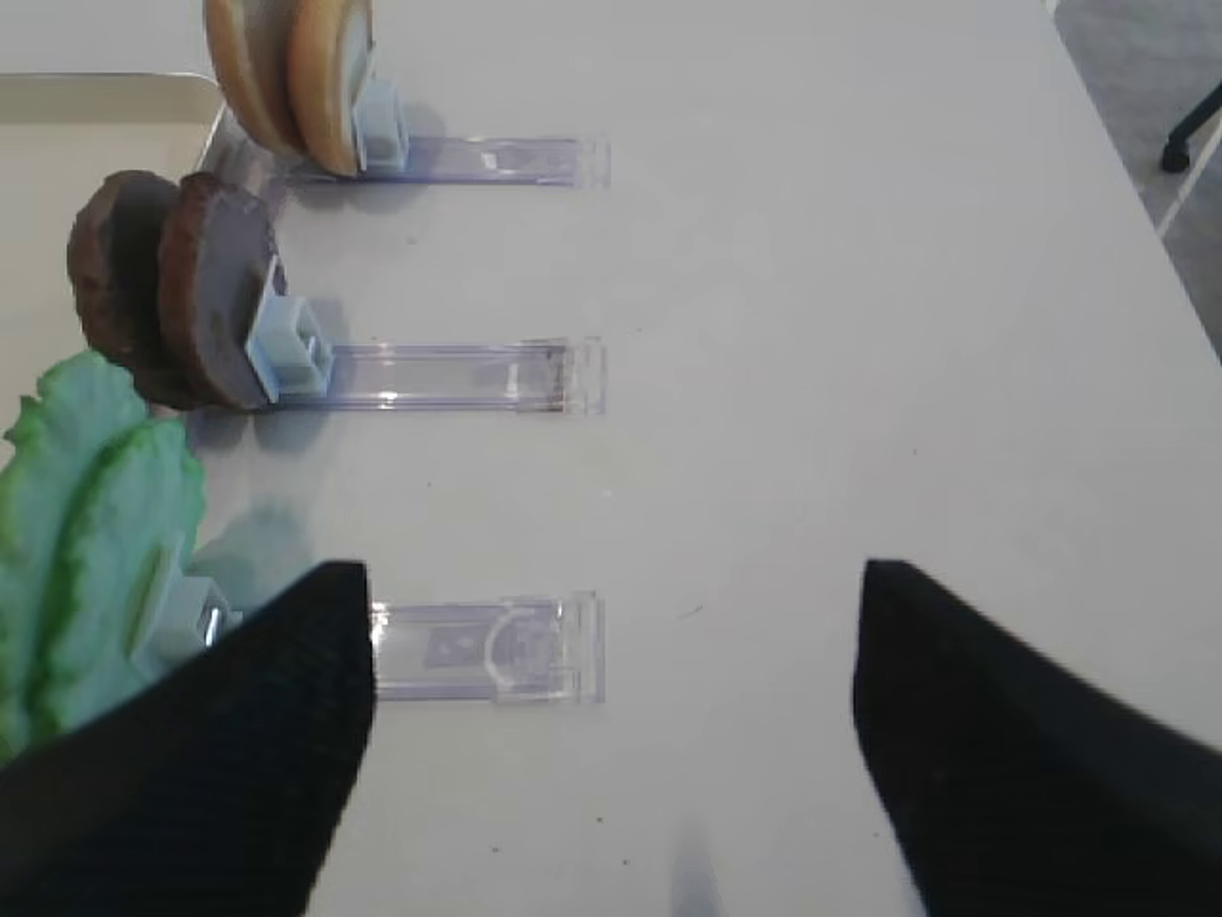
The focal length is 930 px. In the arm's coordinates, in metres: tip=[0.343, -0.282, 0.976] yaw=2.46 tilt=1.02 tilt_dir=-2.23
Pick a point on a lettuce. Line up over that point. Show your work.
Lettuce: pixel (86, 537)
Spot straight below the gripper: (620, 910)
Gap right in the image ≈ -0.139 m
Gap up in the image ≈ 0.069 m
Image right, in the arm's axes = (cos(yaw), sin(yaw)) = (cos(2.46), sin(2.46)) = (-0.777, 0.630)
Image up, in the arm's axes = (-sin(yaw), cos(yaw)) = (-0.630, -0.777)
Move = gap right × image right + gap up × image up = -0.139 × (-0.777, 0.630) + 0.069 × (-0.630, -0.777) = (0.065, -0.141) m
Target = tip + move = (0.343, -0.282) + (0.065, -0.141) = (0.408, -0.423) m
Distance to move = √(0.065² + (-0.141)²) = 0.155 m
Already lined up (within 0.02 m)? 0.155 ≥ 0.02, so no
